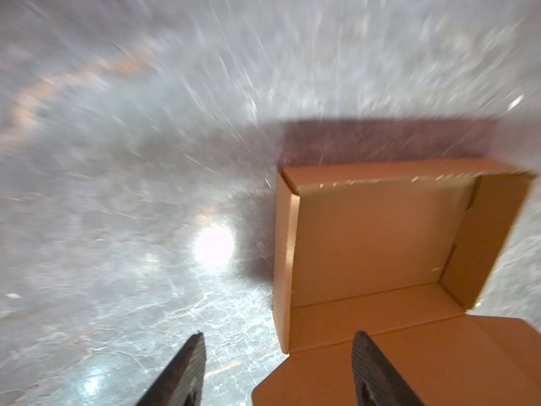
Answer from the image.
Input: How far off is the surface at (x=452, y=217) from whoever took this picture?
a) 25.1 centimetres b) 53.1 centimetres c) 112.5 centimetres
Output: a
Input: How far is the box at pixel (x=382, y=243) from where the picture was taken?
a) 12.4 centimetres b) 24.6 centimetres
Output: b
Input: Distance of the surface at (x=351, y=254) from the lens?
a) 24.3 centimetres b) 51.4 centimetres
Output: a
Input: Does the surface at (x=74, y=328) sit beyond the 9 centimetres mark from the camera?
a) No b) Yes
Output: b
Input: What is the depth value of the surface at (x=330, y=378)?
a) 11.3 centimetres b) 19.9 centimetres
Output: b
